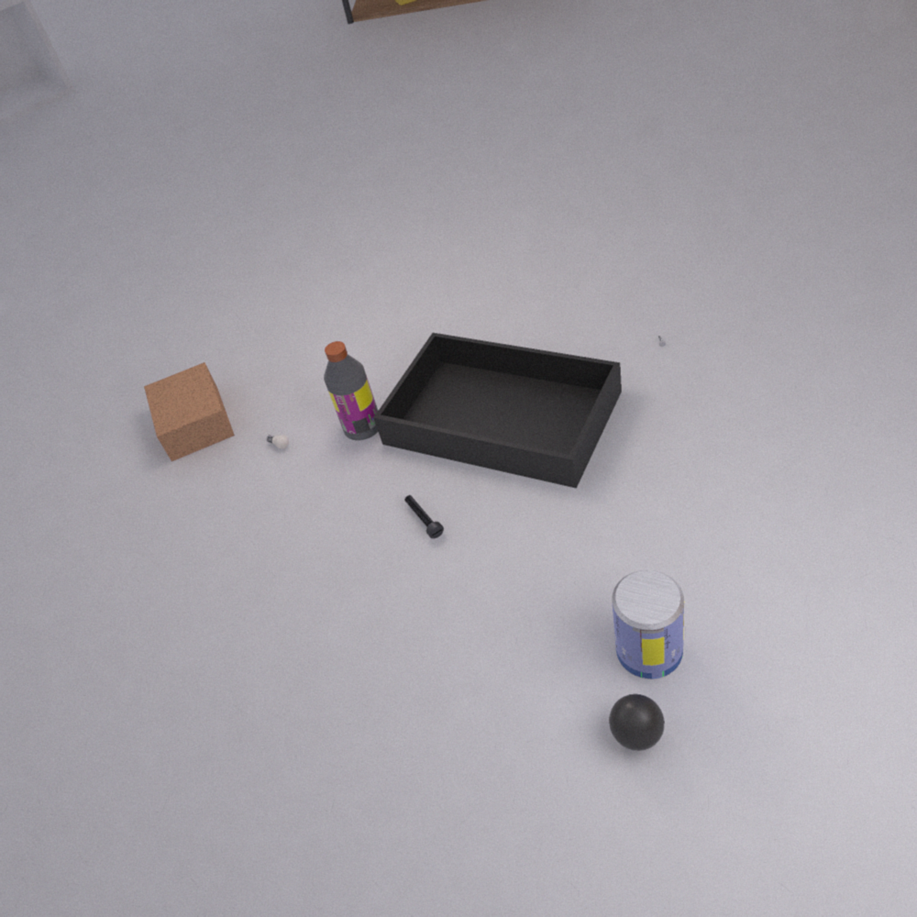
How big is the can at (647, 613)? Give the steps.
Real size ≈ 12.4 cm
Opposite edges: (647, 570), (647, 679)
Apparent size = 679 - 570 = 109 px
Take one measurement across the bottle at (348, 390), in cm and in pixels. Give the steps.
Real size ≈ 5.9 cm
Opposite edges: (330, 397), (369, 383)
Apparent size = √((369 - 330)² + (397 - 383)²) = 41 px
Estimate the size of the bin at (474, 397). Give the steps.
Real size ≈ 31.4 cm
Opposite edges: (398, 380), (604, 427)
Apparent size = √((604 - 398)² + (427 - 380)²) = 211 px
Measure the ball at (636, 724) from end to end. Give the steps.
Real size ≈ 5.5 cm
Opposite edges: (636, 694), (636, 750)
Apparent size = 750 - 694 = 56 px
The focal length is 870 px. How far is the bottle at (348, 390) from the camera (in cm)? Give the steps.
Distance = focal length · real size / apparent size = 870 · 5.9 / 41 = 125.2 cm
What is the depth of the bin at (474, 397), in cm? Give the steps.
Distance = focal length · real size / apparent size = 870 · 31.4 / 211 = 129.5 cm
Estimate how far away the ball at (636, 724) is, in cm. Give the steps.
Distance = focal length · real size / apparent size = 870 · 5.5 / 56 = 85.4 cm
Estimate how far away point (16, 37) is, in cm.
252.2
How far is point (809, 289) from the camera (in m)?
1.365
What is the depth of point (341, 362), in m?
1.221
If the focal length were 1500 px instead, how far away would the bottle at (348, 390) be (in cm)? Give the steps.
Distance = focal length · real size / apparent size = 1500 · 5.9 / 41 = 215.9 cm
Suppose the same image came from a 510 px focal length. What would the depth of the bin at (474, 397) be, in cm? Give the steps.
Distance = focal length · real size / apparent size = 510 · 31.4 / 211 = 75.9 cm
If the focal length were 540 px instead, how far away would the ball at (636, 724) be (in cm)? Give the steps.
Distance = focal length · real size / apparent size = 540 · 5.5 / 56 = 53.0 cm
